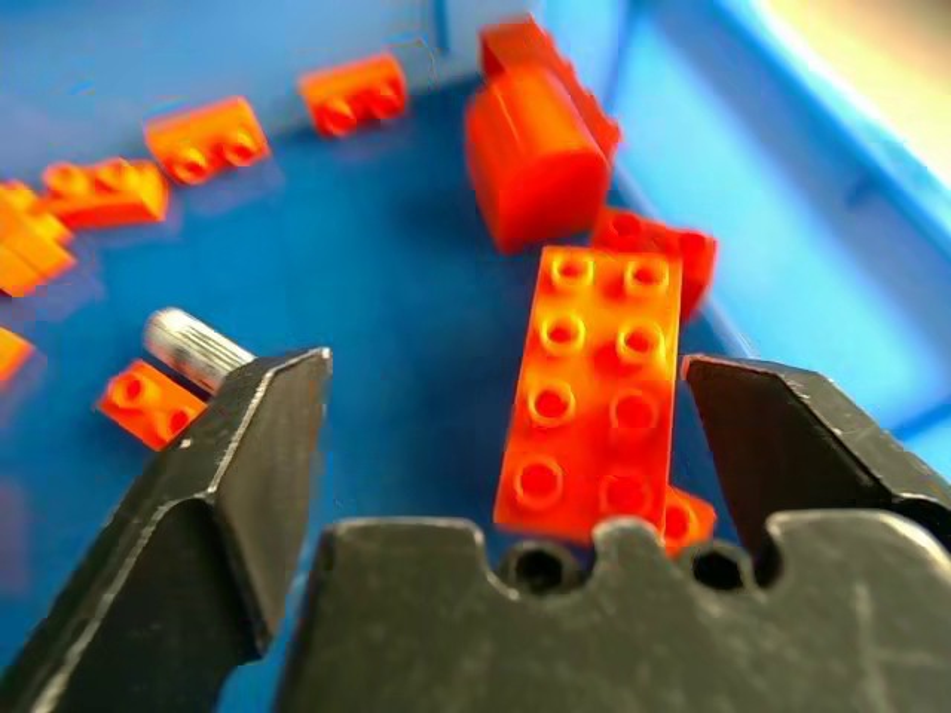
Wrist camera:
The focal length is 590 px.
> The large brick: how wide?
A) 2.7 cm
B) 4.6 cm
A
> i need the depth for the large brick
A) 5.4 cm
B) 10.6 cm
B
